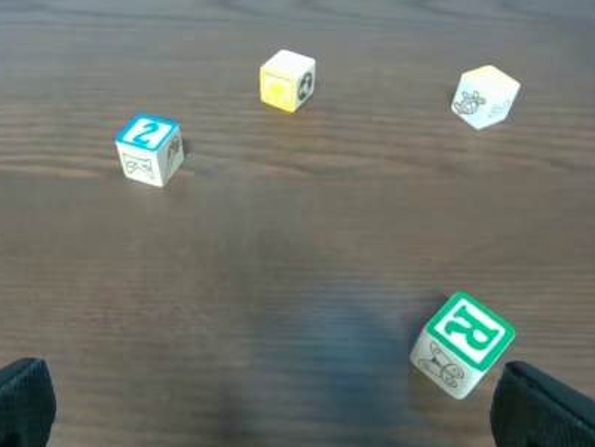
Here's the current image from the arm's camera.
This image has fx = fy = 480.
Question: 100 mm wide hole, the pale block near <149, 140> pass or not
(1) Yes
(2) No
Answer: (1)

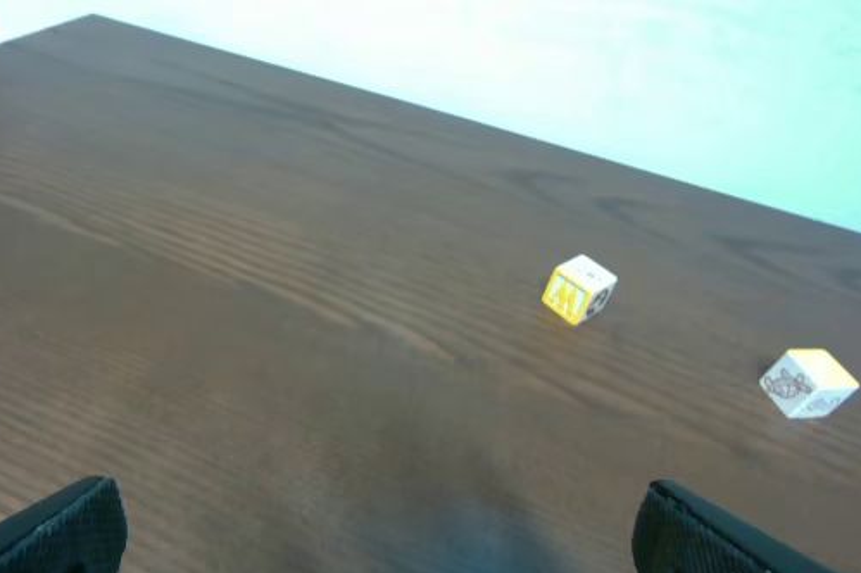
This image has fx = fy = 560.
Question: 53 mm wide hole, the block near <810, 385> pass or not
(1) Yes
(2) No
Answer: (1)

